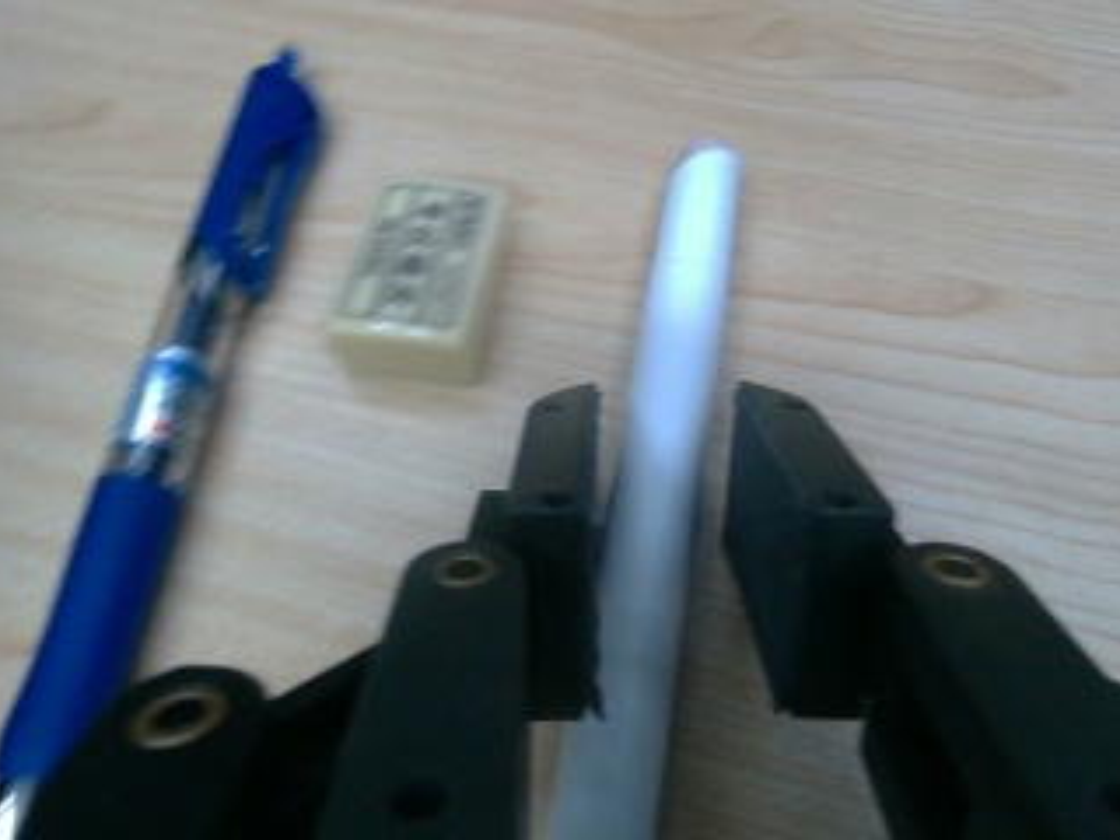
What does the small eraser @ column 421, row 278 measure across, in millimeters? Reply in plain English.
The width of the small eraser @ column 421, row 278 is 22 millimeters.
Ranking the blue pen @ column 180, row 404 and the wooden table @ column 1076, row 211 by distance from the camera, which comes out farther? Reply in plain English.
As for the blue pen @ column 180, row 404 and the wooden table @ column 1076, row 211, the farther away is the wooden table.
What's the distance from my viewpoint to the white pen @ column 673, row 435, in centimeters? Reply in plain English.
Along the camera's viewing axis, the white pen @ column 673, row 435 is 9.5 centimeters out.
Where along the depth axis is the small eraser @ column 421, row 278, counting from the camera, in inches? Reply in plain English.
The depth of the small eraser @ column 421, row 278 is 4.6 inches.
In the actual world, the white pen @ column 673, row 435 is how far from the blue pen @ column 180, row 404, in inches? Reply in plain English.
The estimated distance from the blue pen @ column 180, row 404 to the white pen @ column 673, row 435 is 2.9 inches.
